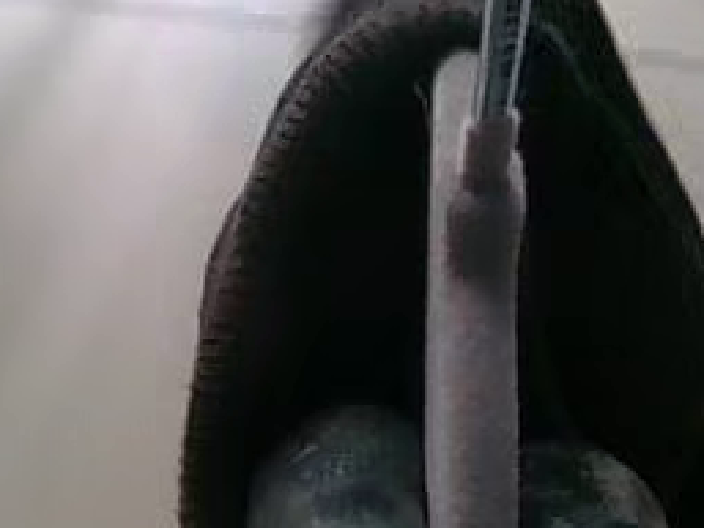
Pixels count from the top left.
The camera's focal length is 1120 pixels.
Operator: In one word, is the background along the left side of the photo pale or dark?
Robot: Pale
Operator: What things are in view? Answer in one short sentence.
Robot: A dark fabric item with a ribbed edge, an upright grey bar, a shiny metallic strip at the top, and two rounded dark grey shapes at the bottom.
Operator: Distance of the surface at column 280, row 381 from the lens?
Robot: 0.097 metres.
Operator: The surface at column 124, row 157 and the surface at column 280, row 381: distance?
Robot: 0.780 metres.
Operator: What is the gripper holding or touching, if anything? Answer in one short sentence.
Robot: A grey upright bar runs between what look like its rounded fingertips, but it isn't clear whether they touch it.
